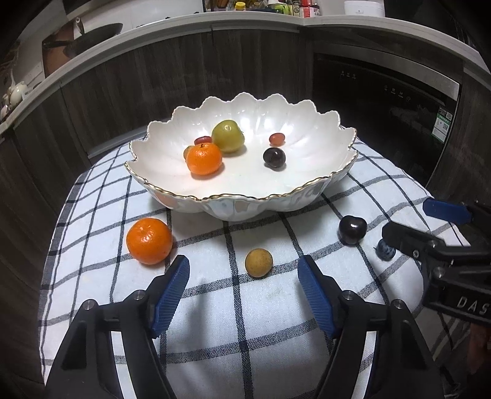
(1) To grab the green fruit at (228, 135) from the side while staying clear of the dark cherry at (352, 229), approach from its left or right side, camera's view?
Solution: Left
(2) Would the tangerine at (203, 159) fit inside a box that only just holds the small yellow-brown fruit at (258, 263)?
Solution: No
(3) Which direction, right or left, should a viewer glance to move from the tangerine at (203, 159) over to the dark cherry at (352, 229) in this picture?
Solution: Right
(4) Reading the photo right to left like a line of Arabic text, do you come to the blueberry at (385, 250) after or before the photo's centre?
Solution: Before
(5) Keeping the tangerine at (203, 159) visible while masking the blueberry at (385, 250), from which side of the image should a card slide in: right or left?
Solution: Right
